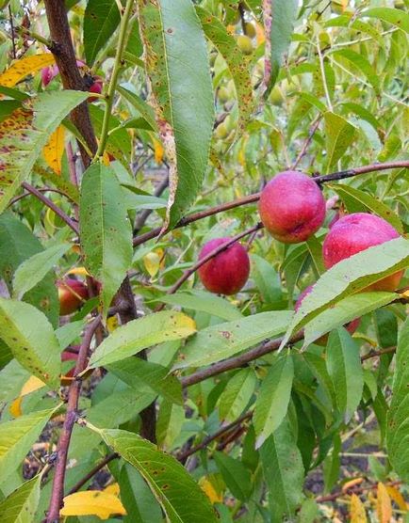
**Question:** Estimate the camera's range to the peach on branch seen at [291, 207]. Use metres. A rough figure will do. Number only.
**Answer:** 0.68

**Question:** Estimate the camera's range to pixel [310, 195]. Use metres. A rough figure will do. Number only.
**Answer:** 0.69

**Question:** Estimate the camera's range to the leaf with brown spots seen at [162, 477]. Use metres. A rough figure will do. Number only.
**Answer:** 0.50

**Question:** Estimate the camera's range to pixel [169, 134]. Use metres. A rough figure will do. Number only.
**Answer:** 0.48

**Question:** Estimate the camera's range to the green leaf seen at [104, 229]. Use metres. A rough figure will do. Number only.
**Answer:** 0.59

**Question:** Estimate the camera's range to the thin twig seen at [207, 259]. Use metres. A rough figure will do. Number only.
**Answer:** 0.78

